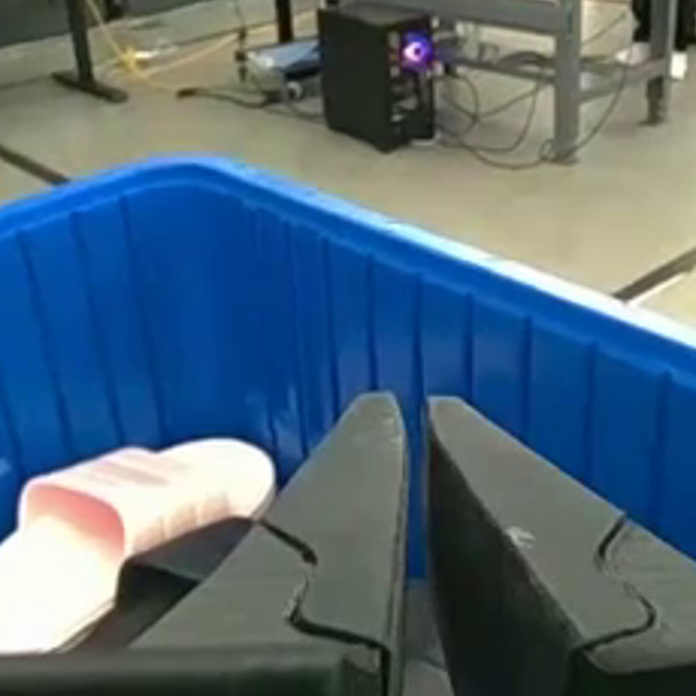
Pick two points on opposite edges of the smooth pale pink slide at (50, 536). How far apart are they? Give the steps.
Real size: about 7.6 cm
Endpoints: (21, 494), (104, 614)
Size in the image = sqrt((104 - 21)^2 + (614 - 494)^2) = 146 px
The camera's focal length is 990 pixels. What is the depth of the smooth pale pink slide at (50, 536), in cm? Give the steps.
Distance = focal length * real size / size in the image = 990 * 7.6 / 146 = 51.5 cm
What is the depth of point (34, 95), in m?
4.86
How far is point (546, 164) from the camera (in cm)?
358.9
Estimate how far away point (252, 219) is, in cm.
55.1
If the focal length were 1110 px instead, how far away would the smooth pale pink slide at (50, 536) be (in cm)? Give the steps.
Distance = focal length * real size / size in the image = 1110 * 7.6 / 146 = 57.8 cm
